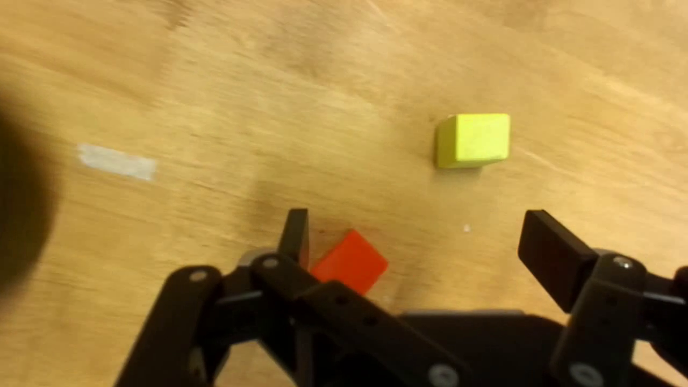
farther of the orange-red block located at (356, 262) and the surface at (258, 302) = orange-red block located at (356, 262)
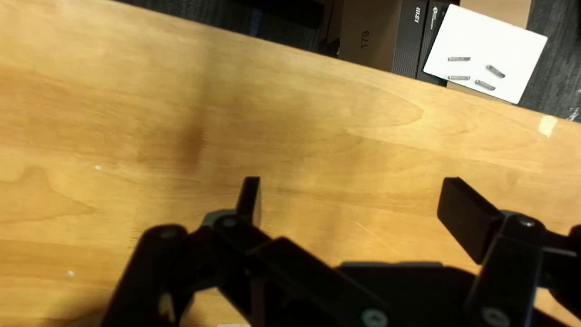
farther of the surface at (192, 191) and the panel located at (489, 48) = panel located at (489, 48)
